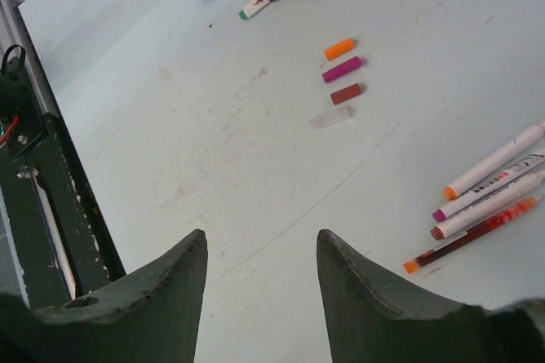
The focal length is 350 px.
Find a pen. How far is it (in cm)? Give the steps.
Position in the image: (522, 207)
Edge pixels: (405, 269), (539, 198)
Span in pixels = √((539 - 405)² + (269 - 198)²) = 152 px
Physical span ≈ 11.9 cm
Depth = focal length × physical span / span in pixels = 350 × 11.9 / 152 = 27.4 cm
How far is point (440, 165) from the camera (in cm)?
31.6
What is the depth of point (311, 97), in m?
0.383
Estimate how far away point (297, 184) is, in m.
0.361
